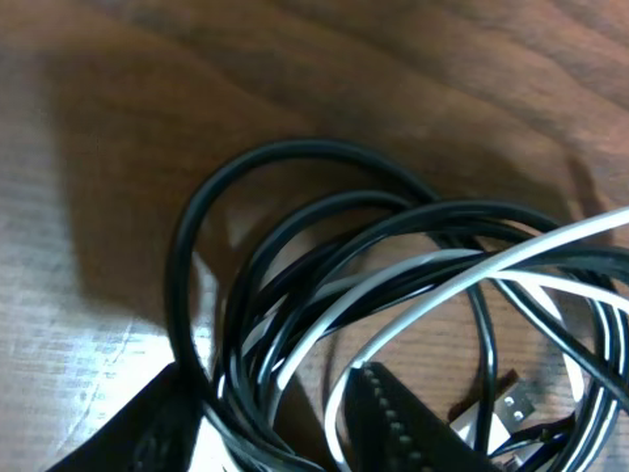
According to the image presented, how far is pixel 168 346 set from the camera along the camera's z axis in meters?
0.106

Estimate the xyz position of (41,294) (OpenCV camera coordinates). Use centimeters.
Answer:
(-6.3, 1.4, 9.3)

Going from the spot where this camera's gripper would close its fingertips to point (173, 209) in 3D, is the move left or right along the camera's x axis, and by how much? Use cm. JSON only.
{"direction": "left", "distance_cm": 2.3}

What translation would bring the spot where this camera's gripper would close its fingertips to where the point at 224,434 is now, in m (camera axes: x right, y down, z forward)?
(-0.012, 0.014, 0.005)

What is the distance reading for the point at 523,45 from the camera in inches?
4.24

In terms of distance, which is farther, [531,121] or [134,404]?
[531,121]

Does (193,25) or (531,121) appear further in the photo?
(531,121)

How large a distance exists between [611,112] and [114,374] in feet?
0.489

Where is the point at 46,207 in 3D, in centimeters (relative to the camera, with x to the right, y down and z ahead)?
(-5.8, -0.6, 8.7)

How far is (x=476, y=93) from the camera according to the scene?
0.108 meters

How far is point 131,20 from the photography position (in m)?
0.081

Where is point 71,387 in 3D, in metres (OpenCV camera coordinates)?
(-0.062, 0.038, 0.102)

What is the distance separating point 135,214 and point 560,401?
0.504ft

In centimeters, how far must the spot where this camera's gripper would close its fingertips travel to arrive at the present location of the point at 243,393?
1.1

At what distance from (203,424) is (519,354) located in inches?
3.97

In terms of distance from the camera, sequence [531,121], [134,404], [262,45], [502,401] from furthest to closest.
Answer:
[502,401]
[531,121]
[262,45]
[134,404]

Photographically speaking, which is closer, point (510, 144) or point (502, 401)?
point (510, 144)

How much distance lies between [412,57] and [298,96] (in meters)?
0.029

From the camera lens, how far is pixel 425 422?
0.223ft

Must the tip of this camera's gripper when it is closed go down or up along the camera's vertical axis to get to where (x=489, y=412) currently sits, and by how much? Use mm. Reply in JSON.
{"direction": "down", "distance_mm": 21}

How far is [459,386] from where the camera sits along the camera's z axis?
0.139 metres

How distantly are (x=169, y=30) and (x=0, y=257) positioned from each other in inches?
2.42

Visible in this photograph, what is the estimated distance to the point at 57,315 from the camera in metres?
0.095

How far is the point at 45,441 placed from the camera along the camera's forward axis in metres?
0.105

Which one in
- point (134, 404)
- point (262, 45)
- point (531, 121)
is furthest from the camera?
point (531, 121)

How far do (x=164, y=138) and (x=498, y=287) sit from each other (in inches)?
3.63

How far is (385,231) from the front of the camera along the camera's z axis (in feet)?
0.338
